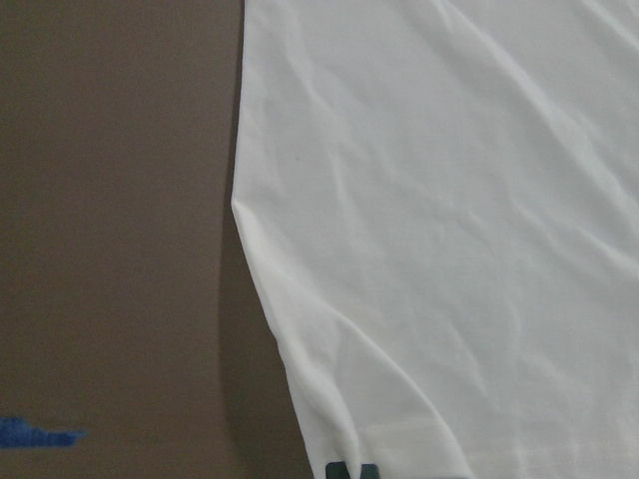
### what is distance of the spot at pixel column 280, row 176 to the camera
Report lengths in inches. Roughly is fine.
It's roughly 8 in from the lens.

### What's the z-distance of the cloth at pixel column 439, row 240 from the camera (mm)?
Somewhere near 212 mm.

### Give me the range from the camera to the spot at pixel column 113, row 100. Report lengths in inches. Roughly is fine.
Roughly 7 in from the viewpoint.

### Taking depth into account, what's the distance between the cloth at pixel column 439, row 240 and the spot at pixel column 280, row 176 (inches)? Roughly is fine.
Somewhere around 3 in.

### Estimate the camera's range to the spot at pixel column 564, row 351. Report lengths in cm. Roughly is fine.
Around 22 cm.

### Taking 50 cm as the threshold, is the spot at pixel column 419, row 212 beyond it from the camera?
no

